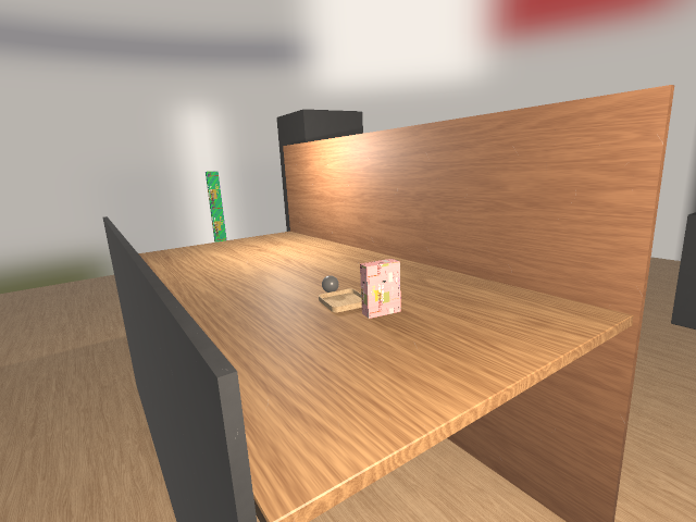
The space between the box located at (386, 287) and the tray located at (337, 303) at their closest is 1.8 in.
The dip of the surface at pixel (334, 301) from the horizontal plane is 5 degrees.
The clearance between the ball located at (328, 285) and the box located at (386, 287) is 7.8 in.
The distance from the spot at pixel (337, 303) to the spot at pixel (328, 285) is 4.1 in.
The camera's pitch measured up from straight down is 76 degrees.
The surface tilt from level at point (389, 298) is 90 degrees.
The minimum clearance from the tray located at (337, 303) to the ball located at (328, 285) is 0.7 in.
